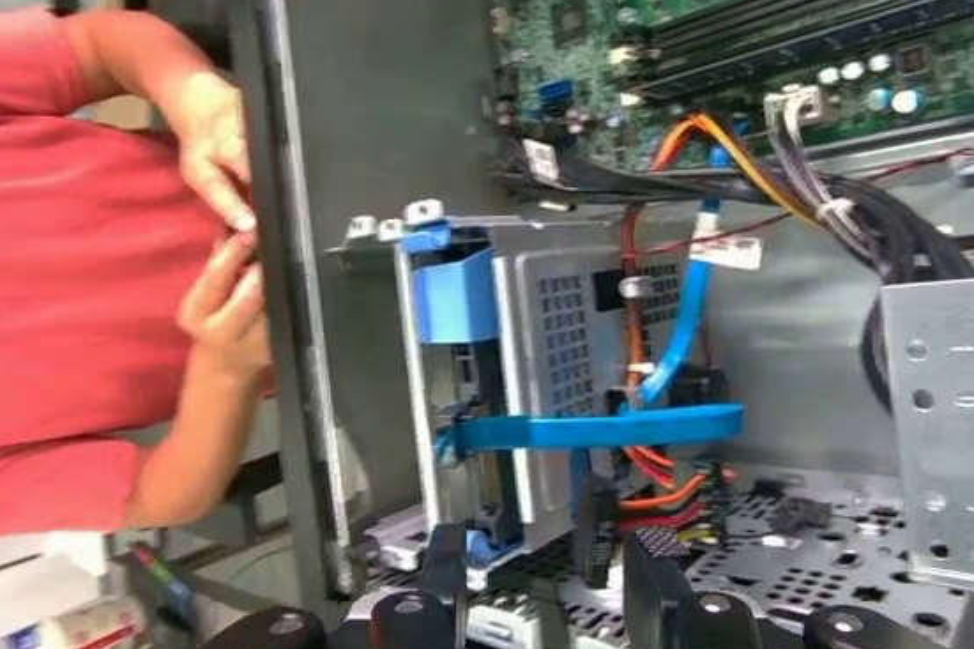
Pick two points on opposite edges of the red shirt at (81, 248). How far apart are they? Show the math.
Physical size: about 45.6 cm
Opposite edges: (81, 71), (81, 527)
Size in the image = 527 - 71 = 456 px
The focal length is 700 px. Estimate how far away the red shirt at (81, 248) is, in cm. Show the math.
Distance from the camera = focal length * physical size / size in the image = 700 * 45.6 / 456 = 70.0 cm
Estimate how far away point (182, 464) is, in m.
0.681
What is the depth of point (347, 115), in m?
0.294
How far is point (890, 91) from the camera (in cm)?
26.1
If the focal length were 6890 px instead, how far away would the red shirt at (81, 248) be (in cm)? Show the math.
Distance from the camera = focal length * physical size / size in the image = 6890 * 45.6 / 456 = 689.0 cm
